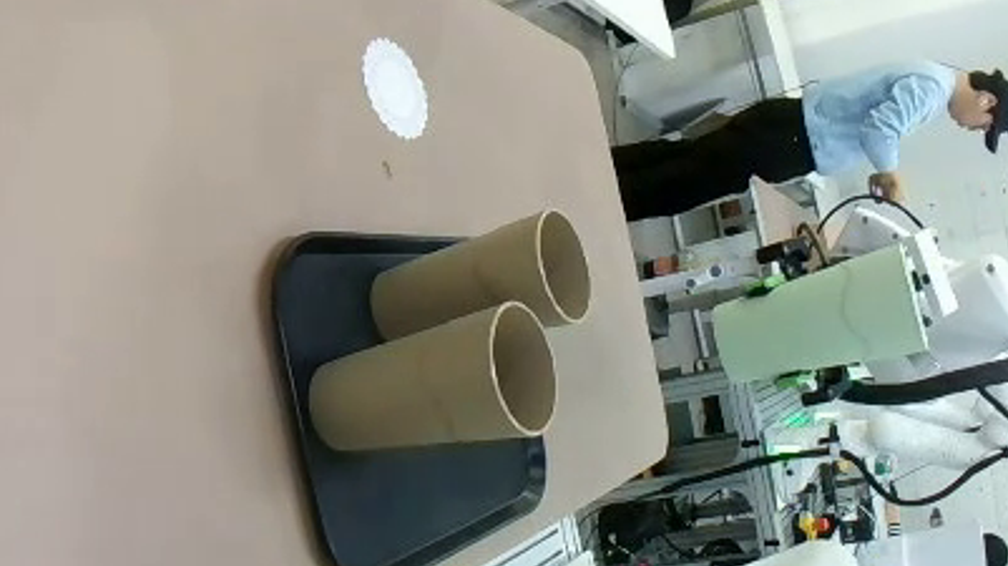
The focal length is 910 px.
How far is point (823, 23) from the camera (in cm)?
380.8
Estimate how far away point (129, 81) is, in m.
0.499
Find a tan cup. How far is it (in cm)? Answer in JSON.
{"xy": [468, 378], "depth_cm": 54.9}
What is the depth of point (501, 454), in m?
0.846
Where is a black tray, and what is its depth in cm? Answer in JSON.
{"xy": [395, 509], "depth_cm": 68.1}
